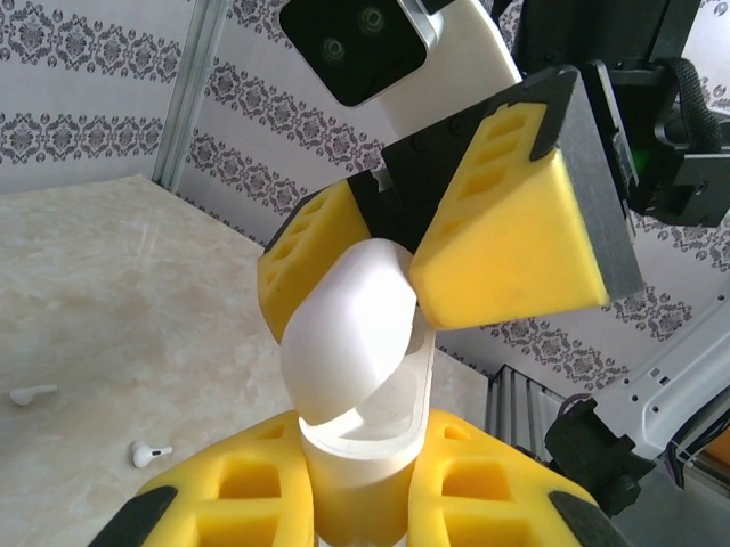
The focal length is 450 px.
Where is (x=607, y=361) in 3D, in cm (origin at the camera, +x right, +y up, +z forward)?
(41.2, -13.9, 73.3)

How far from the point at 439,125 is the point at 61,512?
35.2 centimetres

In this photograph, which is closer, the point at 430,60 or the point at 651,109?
the point at 430,60

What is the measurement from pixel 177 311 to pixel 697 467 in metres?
0.864

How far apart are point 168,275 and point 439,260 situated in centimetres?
57.0

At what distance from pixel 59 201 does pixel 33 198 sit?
31 millimetres

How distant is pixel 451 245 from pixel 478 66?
0.097 metres

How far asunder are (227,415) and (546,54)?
0.399m

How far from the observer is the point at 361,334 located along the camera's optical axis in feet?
0.224

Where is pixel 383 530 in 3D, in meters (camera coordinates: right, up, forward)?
(0.004, -0.043, 0.075)

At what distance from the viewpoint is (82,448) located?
35.1 cm

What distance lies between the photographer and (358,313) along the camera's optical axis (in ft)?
0.228

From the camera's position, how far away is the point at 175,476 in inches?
2.55

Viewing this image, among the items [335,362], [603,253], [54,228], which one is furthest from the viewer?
[54,228]

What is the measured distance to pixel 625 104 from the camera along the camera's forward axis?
0.699 ft

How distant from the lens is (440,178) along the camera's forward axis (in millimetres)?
163

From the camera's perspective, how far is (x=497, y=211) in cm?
8.6

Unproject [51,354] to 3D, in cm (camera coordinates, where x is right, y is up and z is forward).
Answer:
(-28.3, -7.2, 41.1)

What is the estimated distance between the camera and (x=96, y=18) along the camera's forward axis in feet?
1.953

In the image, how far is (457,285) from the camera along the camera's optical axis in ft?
0.290

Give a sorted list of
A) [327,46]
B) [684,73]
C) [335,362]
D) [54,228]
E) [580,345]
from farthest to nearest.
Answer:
[580,345], [54,228], [684,73], [327,46], [335,362]

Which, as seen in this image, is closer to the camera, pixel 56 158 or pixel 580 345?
pixel 56 158

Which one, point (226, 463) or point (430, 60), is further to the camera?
point (430, 60)
